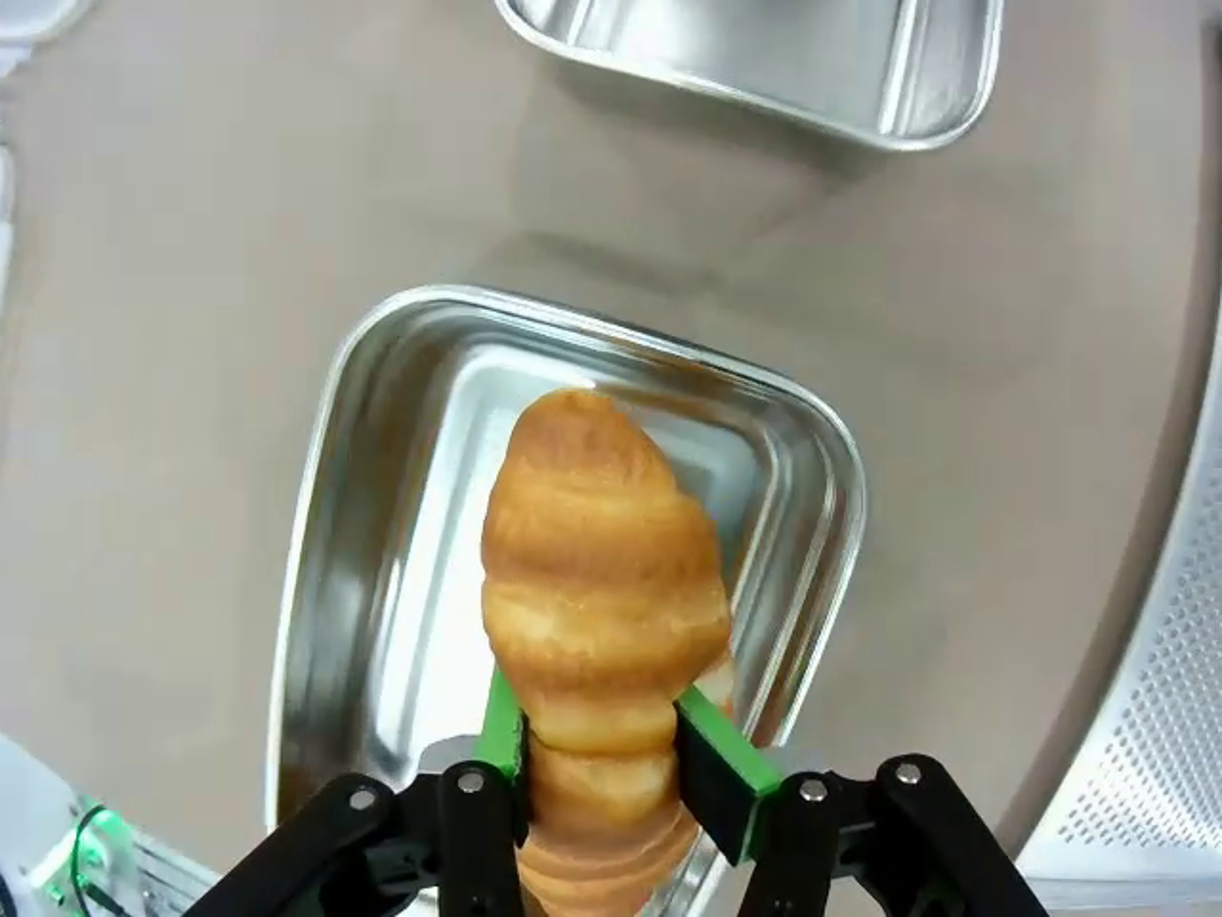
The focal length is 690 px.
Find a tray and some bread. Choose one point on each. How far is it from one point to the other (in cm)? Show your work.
Tray: at (384, 658), depth ~ 21.2 cm
Bread: at (604, 593), depth ~ 11.4 cm
Offset in the image plane ~ 8.3 cm
Depth offset = 21.2 - 11.4 = 9.8 cm
Straight-line distance = sqrt(offset in the image plane**2 + depth offset**2) = sqrt(8.3**2 + 9.8**2) = 12.8 cm
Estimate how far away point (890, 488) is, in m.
0.20
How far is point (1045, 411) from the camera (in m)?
0.19
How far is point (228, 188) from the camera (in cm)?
19.8
